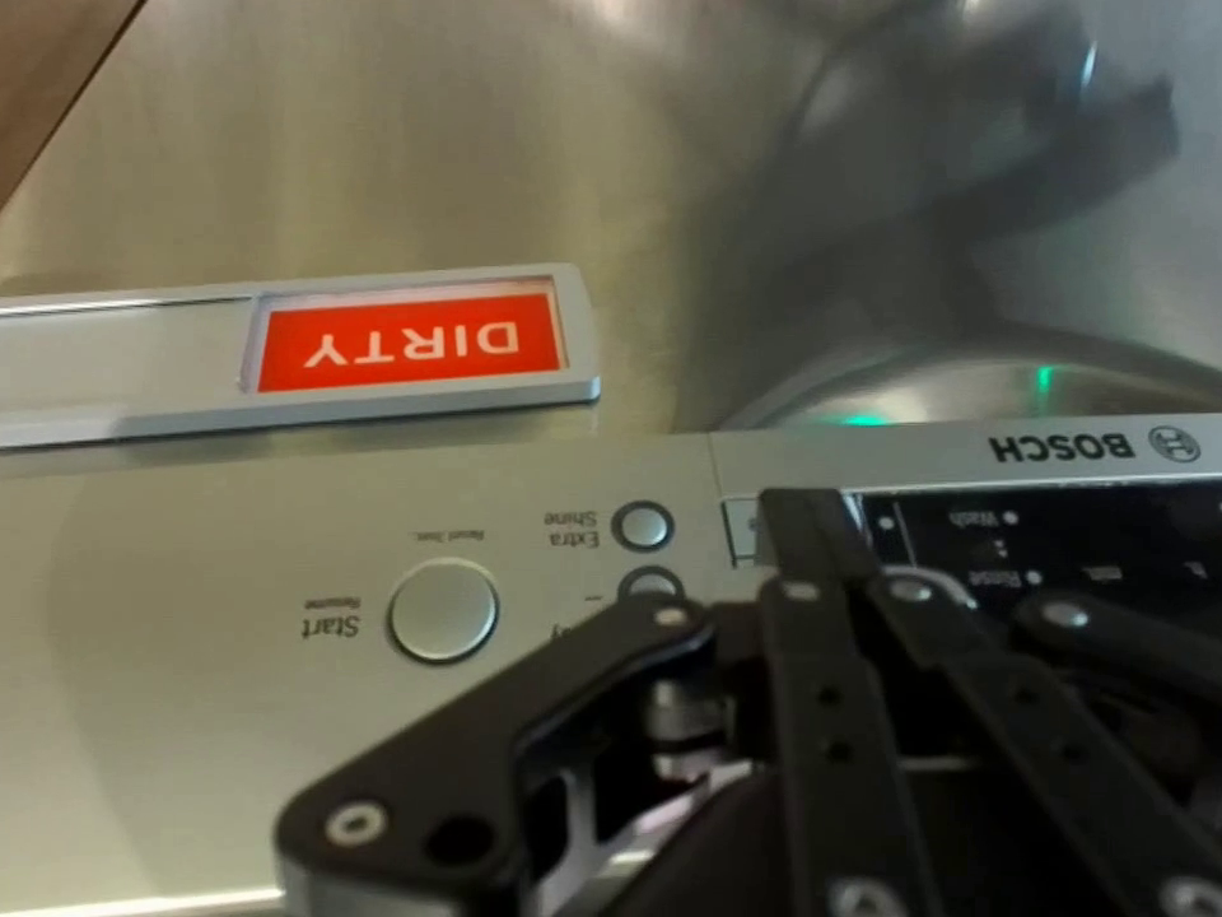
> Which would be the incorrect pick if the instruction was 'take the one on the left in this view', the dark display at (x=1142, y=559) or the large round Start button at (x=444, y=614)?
the dark display
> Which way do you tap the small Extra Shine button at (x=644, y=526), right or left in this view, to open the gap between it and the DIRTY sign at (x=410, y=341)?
right
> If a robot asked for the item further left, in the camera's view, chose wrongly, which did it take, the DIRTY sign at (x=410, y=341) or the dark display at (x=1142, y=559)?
the dark display
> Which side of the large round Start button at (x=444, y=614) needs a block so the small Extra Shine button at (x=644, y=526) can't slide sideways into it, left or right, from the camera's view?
right
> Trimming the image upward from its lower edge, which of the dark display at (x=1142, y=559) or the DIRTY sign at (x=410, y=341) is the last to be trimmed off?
the DIRTY sign
